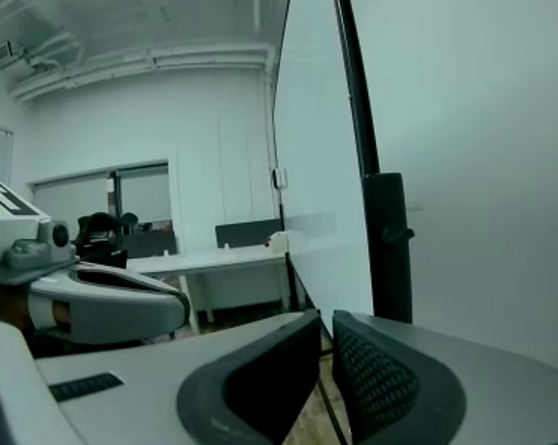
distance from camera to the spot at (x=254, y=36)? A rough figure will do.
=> I'd say 91 inches.
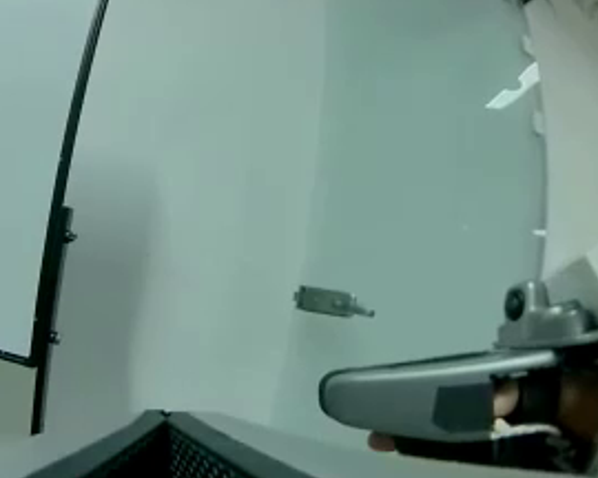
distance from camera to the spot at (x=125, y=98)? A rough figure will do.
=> I'd say 39 inches.
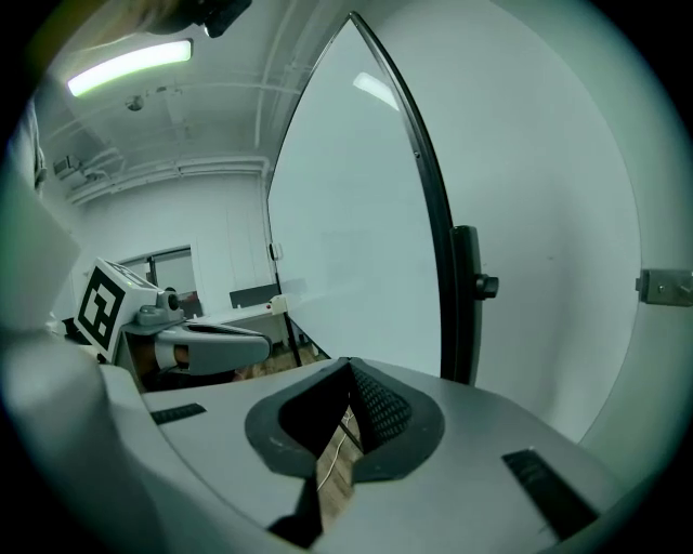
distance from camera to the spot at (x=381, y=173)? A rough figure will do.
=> I'd say 8 inches.
